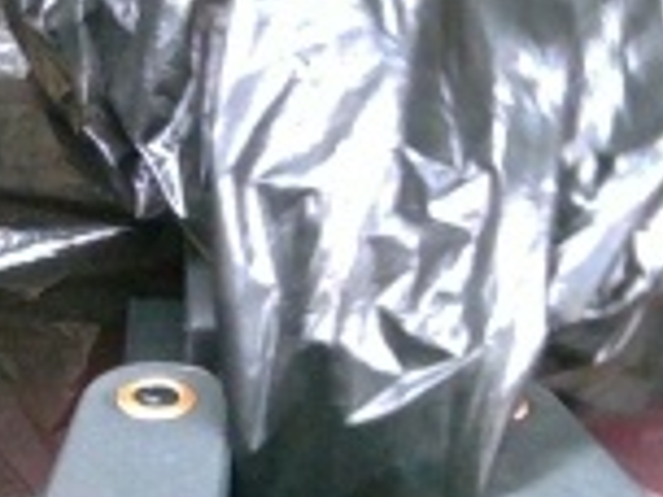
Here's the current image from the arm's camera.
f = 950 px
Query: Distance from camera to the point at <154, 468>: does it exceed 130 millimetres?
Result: nope
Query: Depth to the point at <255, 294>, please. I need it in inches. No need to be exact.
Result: 3 inches
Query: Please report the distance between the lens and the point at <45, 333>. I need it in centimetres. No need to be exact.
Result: 15 centimetres
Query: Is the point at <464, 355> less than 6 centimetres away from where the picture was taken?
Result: nope
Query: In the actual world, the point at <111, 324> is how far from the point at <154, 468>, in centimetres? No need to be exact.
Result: 8 centimetres
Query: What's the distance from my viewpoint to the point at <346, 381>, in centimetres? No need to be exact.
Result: 7 centimetres
